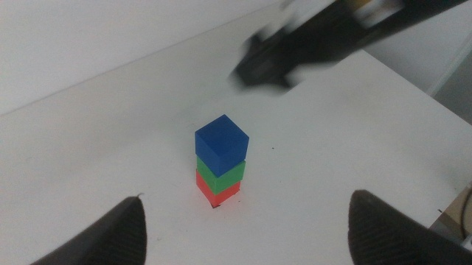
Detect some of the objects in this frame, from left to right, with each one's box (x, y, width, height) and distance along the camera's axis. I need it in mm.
1. blue cube: [195, 115, 54, 62], 419 mm
2. green cube: [197, 156, 49, 39], 463 mm

